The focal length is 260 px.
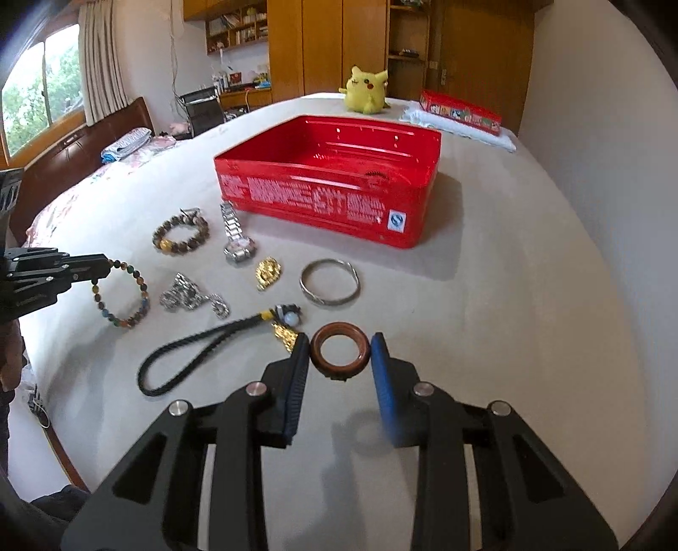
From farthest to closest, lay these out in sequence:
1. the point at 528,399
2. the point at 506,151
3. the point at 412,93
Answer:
the point at 412,93, the point at 506,151, the point at 528,399

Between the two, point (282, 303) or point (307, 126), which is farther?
point (307, 126)

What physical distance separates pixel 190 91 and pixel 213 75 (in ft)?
1.261

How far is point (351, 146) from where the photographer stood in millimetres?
414

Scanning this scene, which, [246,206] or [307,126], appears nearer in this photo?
[246,206]

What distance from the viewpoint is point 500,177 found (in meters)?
0.404

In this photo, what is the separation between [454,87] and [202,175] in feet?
8.770

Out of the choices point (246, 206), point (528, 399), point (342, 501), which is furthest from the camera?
point (246, 206)

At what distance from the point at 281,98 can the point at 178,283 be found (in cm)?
258.0

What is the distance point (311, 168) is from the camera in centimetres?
22.7

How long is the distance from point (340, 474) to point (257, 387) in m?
0.090

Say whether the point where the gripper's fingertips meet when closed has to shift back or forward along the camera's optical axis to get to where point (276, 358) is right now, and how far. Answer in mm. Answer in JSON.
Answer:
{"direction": "forward", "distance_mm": 41}

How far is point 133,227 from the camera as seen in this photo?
28.7 cm

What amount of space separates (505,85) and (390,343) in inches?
114.26

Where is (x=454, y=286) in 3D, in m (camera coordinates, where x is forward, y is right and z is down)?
(0.216, 0.101, 0.008)

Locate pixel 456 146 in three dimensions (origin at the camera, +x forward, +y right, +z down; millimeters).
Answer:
(509, 270, -307)

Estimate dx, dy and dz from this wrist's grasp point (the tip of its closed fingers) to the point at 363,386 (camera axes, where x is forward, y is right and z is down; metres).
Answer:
(0.029, 0.014, 0.033)

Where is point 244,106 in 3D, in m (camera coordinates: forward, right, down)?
(2.176, -1.011, -1.815)

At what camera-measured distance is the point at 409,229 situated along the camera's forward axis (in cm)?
23.3

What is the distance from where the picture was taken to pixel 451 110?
23.92 inches

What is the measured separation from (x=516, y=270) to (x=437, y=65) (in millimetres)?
2690

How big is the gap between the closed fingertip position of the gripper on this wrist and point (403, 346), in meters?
0.066

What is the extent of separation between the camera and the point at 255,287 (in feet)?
0.704

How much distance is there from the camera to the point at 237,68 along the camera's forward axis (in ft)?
7.662

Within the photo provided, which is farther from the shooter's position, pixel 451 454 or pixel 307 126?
pixel 307 126

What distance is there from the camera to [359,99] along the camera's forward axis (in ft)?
2.147

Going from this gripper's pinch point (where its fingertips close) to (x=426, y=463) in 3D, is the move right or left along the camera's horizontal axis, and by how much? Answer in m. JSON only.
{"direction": "right", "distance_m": 0.020}
